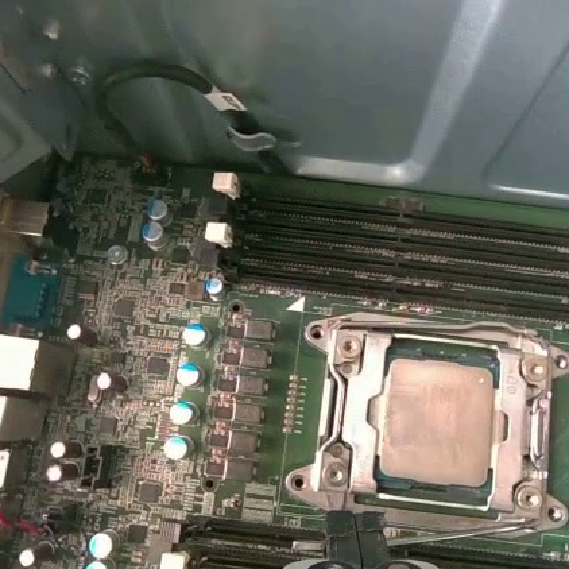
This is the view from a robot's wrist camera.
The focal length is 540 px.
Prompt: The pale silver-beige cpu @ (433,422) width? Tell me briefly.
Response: Best guess: 3.9 cm.

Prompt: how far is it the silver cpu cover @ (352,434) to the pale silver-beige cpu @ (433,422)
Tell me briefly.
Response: The distance is about 2.9 cm.

